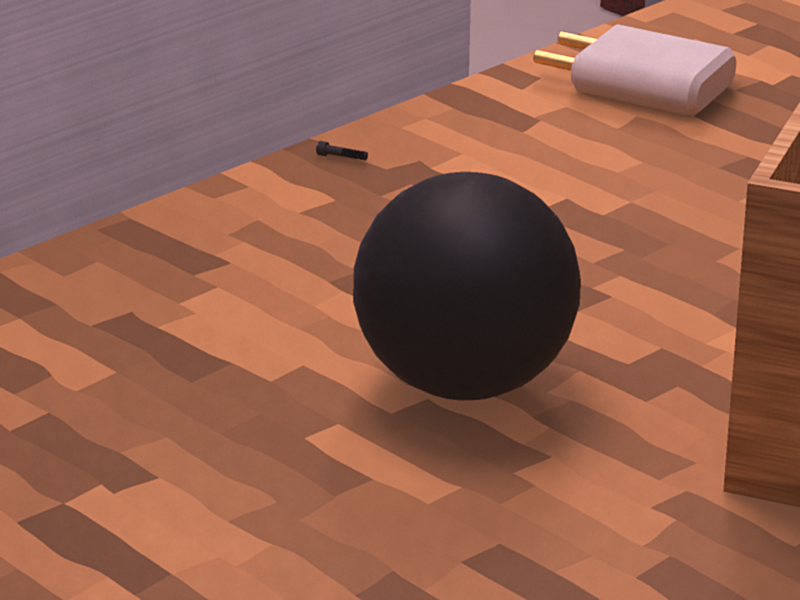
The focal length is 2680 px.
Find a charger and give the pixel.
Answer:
(646, 68)

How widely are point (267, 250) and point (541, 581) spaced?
7.41 inches

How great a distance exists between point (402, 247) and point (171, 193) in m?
0.16

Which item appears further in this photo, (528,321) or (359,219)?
(359,219)

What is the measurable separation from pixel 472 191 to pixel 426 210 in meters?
0.01

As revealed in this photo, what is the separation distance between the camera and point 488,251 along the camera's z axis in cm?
67.8

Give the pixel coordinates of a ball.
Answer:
(466,286)

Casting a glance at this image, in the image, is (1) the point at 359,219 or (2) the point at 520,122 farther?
(2) the point at 520,122

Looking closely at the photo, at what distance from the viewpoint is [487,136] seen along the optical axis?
86.5cm

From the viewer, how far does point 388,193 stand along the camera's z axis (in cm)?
82.6

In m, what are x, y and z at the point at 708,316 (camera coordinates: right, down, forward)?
(0.087, 0.005, 0.757)

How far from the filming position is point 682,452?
27.21 inches

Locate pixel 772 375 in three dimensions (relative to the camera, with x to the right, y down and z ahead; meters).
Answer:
(0.091, 0.018, 0.655)

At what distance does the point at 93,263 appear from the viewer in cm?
78.2

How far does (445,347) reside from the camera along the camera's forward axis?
26.84 inches

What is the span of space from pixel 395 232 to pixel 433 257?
14 millimetres

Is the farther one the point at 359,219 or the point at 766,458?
the point at 359,219

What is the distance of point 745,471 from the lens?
66.9 cm

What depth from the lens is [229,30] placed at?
3.479ft
